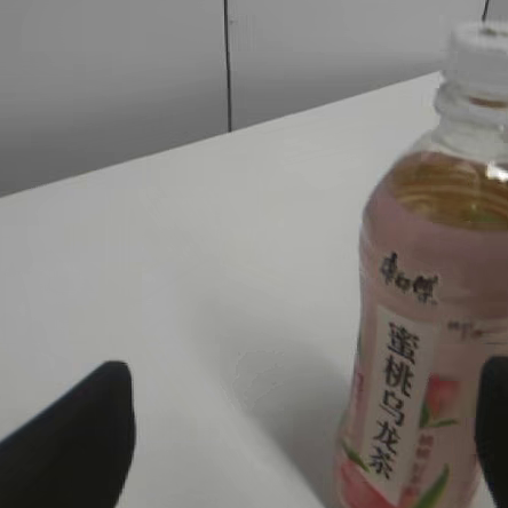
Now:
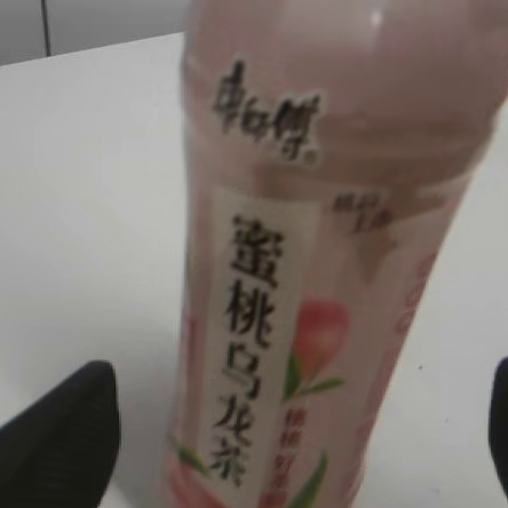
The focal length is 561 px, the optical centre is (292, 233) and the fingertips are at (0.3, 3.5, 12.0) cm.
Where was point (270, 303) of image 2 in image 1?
[411, 372]
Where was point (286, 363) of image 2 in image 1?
[420, 407]
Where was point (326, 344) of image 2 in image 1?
[445, 399]
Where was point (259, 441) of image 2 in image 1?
[402, 452]
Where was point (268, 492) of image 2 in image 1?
[407, 486]
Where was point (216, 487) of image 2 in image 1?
[373, 479]
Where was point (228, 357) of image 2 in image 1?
[383, 398]
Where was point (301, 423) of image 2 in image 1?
[430, 445]
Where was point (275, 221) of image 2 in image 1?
[413, 330]
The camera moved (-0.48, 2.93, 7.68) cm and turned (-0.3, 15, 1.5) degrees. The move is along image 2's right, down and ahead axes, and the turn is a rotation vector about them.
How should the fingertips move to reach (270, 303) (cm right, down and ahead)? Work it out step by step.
In image 1: (411, 372)
Lens distortion: small
Corrected for the turn = (411, 372) rotated by (0.3, -15, -1.5) degrees = (266, 365)
Parallax in y = 365 - 303 = 62 px
Pixels from centre = 365 - 233 = 132 px
Depth = (focal length * move down - pixels from centre * move ahead) / parallax = (561 * 2.93 - 132 * 7.68) / 62 = (1643.73 - 1013.76) / 62 = 629.97 / 62 = 10.2 cm
Right of the camera = (x - centre x) * depth / focal length = (270 - 292) * 10.2 / 561 = -0.4 cm
Down from the camera = (y - centre y) * depth / focal length = (303 - 233) * 10.2 / 561 = 1.3 cm
From the fingertips = (right, down, depth) - fingertips = (-0.4, 1.3, 10.2) - (0.3, 3.5, 12.0) = (-0.7, -2.2, -1.8) cm
Between the fingers? no
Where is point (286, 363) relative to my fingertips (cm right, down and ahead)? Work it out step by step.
In image 1: (420, 407)
Lens distortion: small
Corrected for the turn = (420, 407) rotated by (0.3, -15, -1.5) degrees = (275, 398)
Parallax in y = 398 - 363 = 35 px
Pixels from centre = 398 - 233 = 165 px
Depth = (focal length * move down - pixels from centre * move ahead) / parallax = (561 * 2.93 - 165 * 7.68) / 35 = (1643.73 - 1267.2) / 35 = 376.53 / 35 = 10.8 cm
Right of the camera = (x - centre x) * depth / focal length = (286 - 292) * 10.8 / 561 = -0.1 cm
Down from the camera = (y - centre y) * depth / focal length = (363 - 233) * 10.8 / 561 = 2.5 cm
From the fingertips = (right, down, depth) - fingertips = (-0.1, 2.5, 10.8) - (0.3, 3.5, 12.0) = (-0.4, -1.0, -1.2) cm
Between the fingers? maybe
